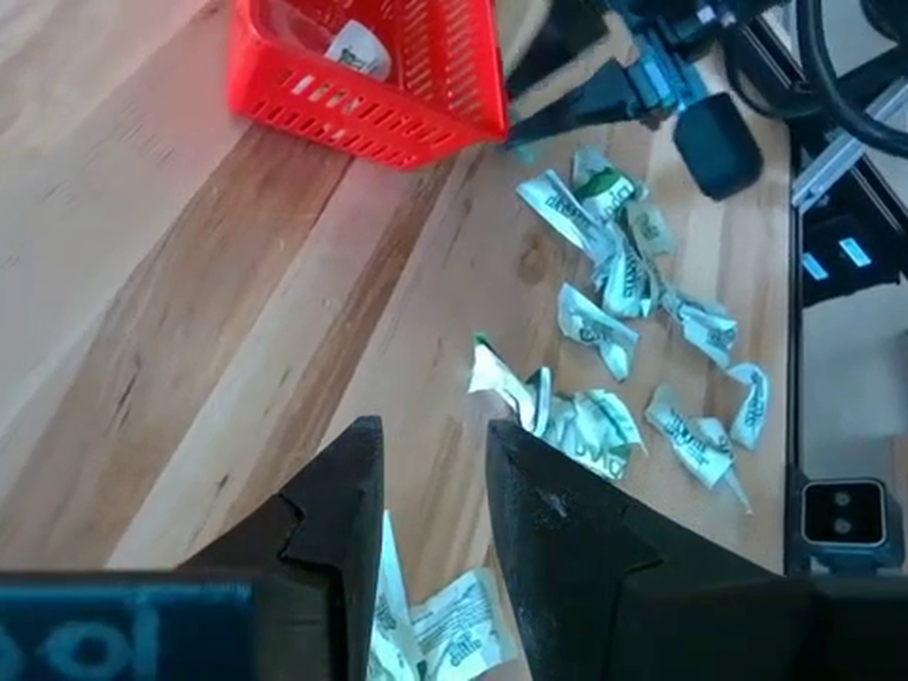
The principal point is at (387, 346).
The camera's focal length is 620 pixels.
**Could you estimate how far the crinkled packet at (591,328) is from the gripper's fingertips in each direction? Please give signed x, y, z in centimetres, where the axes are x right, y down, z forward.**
[10.1, -2.9, 22.4]

